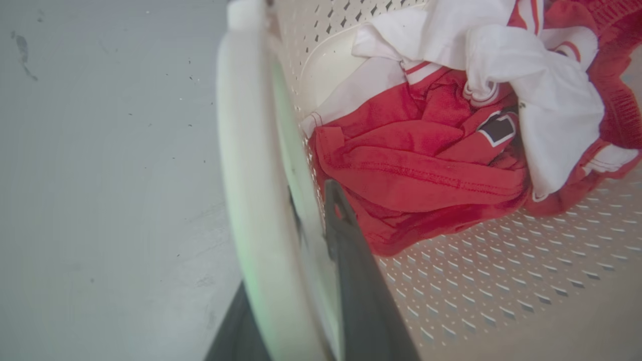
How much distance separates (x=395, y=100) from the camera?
21.9 centimetres

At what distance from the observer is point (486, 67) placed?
0.593 ft

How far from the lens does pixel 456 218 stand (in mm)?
205

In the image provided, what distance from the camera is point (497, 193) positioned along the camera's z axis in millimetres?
197

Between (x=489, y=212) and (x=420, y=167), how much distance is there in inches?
2.75

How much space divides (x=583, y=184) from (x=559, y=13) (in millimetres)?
147

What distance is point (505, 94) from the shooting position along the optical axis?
197 mm

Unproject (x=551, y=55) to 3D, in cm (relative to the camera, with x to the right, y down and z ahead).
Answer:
(16.9, -8.4, 17.3)

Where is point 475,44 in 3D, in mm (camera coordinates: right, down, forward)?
(114, -93, 179)

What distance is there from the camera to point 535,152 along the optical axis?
18.1 centimetres

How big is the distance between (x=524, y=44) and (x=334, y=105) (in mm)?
147

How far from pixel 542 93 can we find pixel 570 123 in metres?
0.038

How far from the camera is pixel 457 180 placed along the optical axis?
0.196m

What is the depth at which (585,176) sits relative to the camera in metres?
0.207

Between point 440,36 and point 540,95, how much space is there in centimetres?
8.5

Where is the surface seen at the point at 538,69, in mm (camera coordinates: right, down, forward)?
(154, -72, 169)

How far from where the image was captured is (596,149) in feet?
0.621
